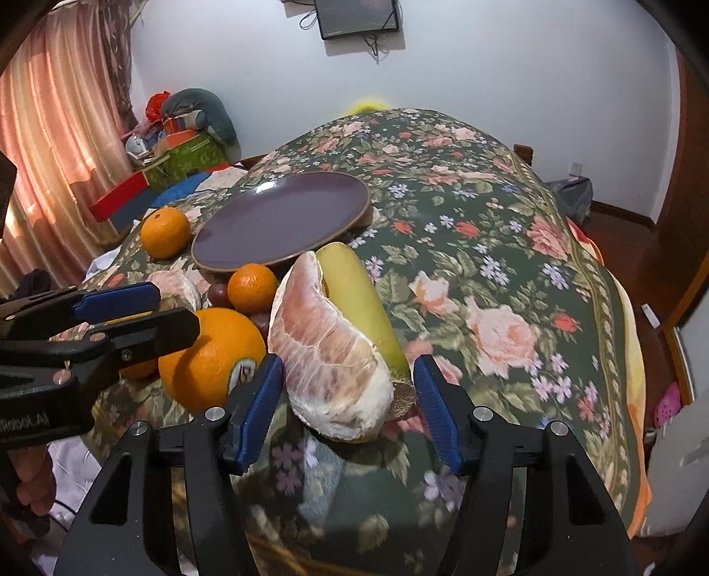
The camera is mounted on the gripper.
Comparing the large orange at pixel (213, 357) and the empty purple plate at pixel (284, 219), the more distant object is the empty purple plate.
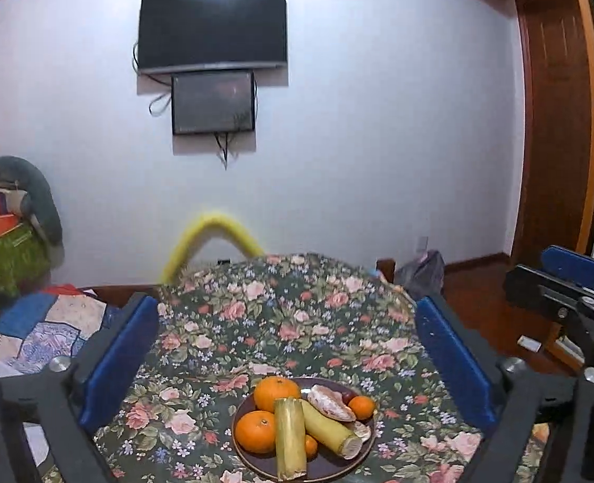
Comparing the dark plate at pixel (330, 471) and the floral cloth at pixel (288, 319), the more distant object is the floral cloth.
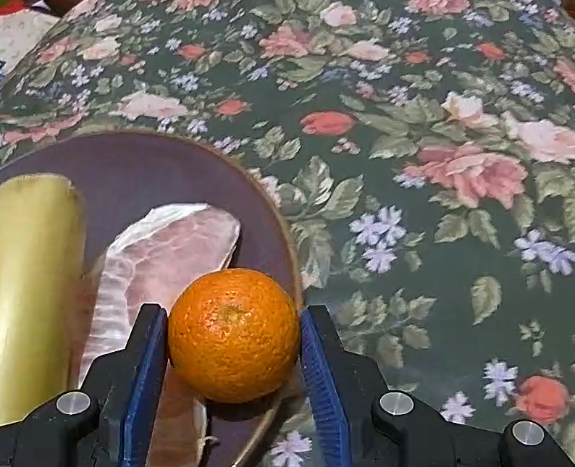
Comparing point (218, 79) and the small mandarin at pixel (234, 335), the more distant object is point (218, 79).
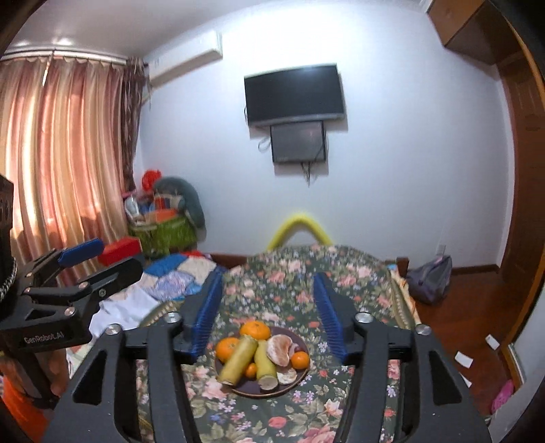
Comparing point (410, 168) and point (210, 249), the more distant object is point (210, 249).
